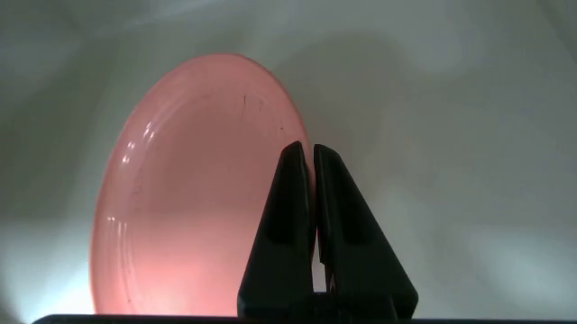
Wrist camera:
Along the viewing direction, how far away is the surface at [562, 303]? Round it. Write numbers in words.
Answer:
Five inches
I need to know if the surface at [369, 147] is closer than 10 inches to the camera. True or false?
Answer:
True
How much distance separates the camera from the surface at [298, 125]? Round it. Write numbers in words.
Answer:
Five inches
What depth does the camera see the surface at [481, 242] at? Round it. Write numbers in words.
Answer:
Six inches
